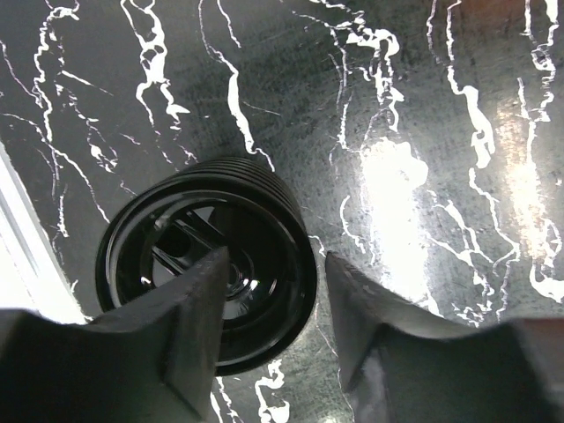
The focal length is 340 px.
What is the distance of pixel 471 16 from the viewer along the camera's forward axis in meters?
0.205

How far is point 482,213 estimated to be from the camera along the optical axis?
228 millimetres

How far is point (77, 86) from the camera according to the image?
0.207 m

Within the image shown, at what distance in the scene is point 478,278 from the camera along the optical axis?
23.7 cm

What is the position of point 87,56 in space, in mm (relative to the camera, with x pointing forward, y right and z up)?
(204, -118, 95)

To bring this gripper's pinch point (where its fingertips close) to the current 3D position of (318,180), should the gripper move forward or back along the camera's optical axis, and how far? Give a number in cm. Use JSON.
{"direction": "forward", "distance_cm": 7.2}

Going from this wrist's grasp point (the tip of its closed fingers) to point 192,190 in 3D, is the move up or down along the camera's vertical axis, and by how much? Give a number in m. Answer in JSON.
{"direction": "up", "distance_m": 0.029}

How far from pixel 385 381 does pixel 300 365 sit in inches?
7.65

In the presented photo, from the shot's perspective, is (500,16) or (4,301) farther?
(4,301)

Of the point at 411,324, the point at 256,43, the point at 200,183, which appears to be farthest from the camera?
the point at 256,43

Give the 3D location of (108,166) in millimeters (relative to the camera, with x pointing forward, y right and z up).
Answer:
(217, -111, 30)

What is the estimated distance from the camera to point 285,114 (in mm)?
213

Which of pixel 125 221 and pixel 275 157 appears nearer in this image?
pixel 125 221

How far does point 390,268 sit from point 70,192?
21.7 cm

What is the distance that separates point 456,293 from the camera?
239 millimetres

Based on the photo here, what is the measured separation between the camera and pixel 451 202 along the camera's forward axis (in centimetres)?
22.6

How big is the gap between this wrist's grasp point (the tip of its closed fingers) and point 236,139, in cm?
9.8

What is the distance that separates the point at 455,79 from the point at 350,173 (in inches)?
3.39

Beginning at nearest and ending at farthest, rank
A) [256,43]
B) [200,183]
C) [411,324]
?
[411,324] < [200,183] < [256,43]

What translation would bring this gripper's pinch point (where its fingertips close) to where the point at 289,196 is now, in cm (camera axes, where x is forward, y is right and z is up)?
(5.7, 0.6, 3.0)

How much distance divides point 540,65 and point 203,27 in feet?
0.684

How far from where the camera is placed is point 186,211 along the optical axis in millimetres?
148

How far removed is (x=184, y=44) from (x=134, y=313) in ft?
0.590

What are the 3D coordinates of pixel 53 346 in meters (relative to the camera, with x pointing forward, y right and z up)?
(0.038, -0.026, -0.015)

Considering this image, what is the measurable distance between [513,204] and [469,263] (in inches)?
1.91

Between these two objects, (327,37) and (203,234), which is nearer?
(203,234)

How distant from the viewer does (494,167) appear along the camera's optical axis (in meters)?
0.222
